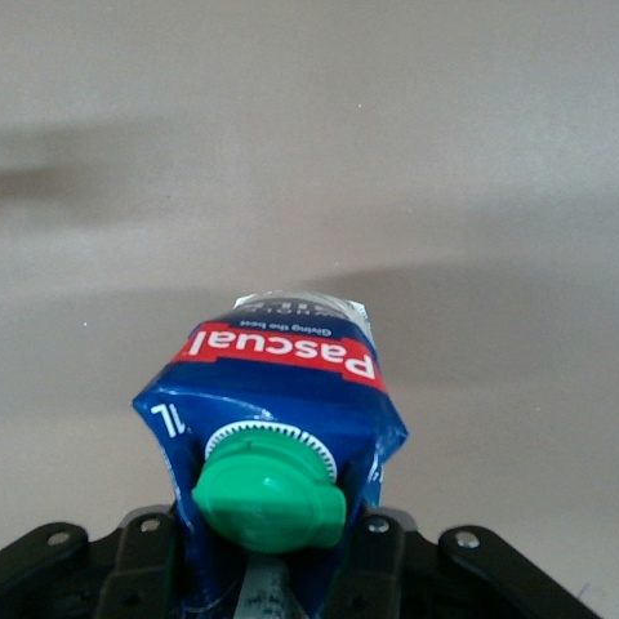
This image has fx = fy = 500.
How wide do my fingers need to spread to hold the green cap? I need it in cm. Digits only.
3.6
